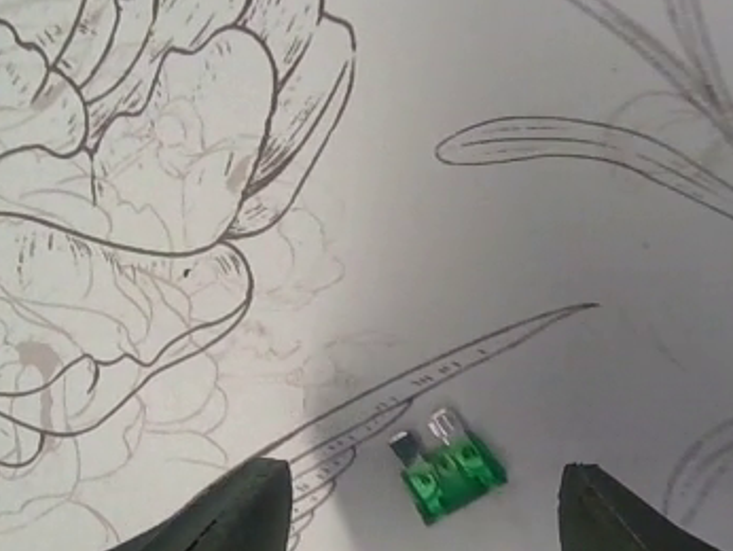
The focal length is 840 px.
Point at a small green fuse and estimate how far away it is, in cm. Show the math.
Location: (445, 477)
Endpoints: (406, 484), (482, 441)
Size in the image = sqrt((482 - 406)**2 + (484 - 441)**2) = 87 px
True size ~ 1.7 cm
Depth = focal length * true size / size in the image = 840 * 1.7 / 87 = 16.4 cm
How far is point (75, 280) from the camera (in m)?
0.157
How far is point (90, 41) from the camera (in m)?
0.143
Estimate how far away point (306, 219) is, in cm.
15.2
